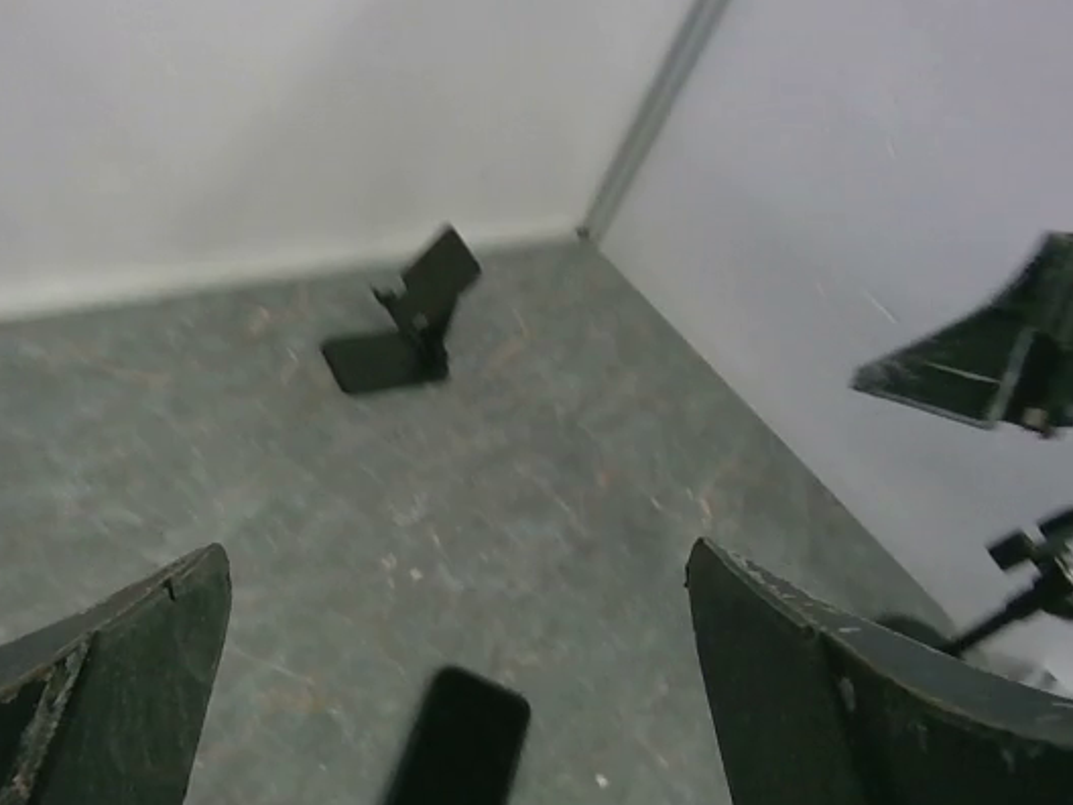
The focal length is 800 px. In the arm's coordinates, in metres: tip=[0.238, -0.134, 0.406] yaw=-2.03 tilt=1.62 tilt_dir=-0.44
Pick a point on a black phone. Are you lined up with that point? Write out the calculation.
Black phone: at (448, 797)
Spot straight below the gripper: below the picture
Gap right in the picture ≈ 0.109 m
Gap up in the picture ≈ 0.100 m
Picture right, in the arm's axes = (cos(yaw), sin(yaw)) = (cos(-2.03), sin(-2.03)) = (-0.443, -0.896)
Picture up, in the arm's axes = (-sin(yaw), cos(yaw)) = (0.896, -0.443)
Move = gap right * picture right + gap up * picture up = 0.109 * (-0.443, -0.896) + 0.100 * (0.896, -0.443) = (0.041, -0.142) m
New position = tip + move = (0.238, -0.134) + (0.041, -0.142) = (0.279, -0.276) m
Distance to move = sqrt(0.041^2 + (-0.142)^2) = 0.148 m
Lined up (within 0.02 m)? 0.148 >= 0.02, so no
